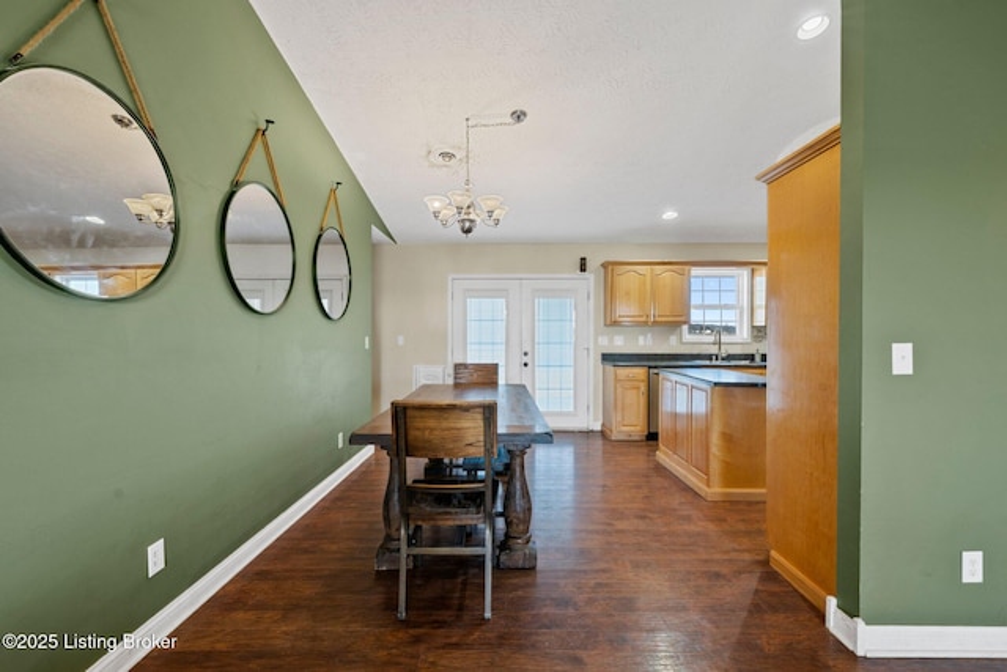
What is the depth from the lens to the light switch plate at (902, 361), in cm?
149.8
